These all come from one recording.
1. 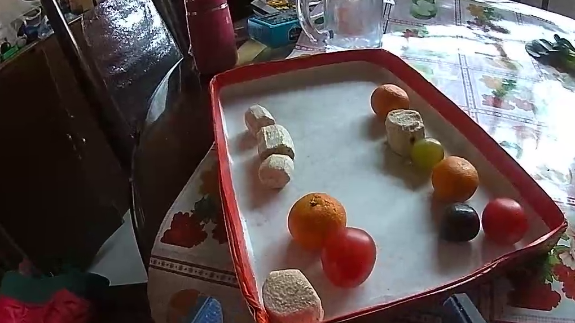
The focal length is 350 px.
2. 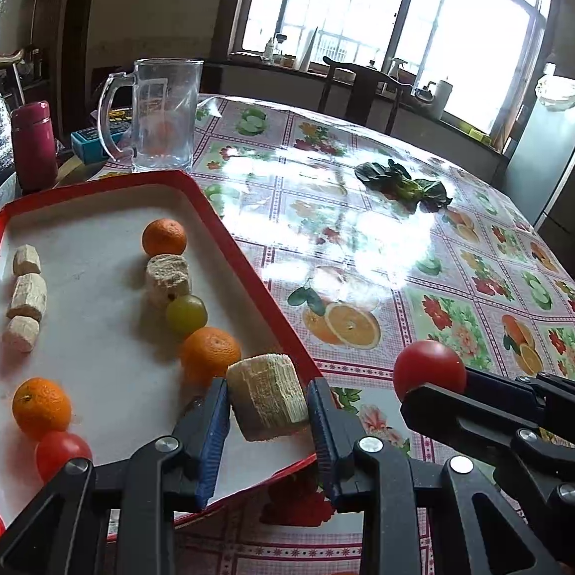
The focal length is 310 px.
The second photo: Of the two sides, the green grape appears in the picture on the left.
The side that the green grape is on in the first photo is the right.
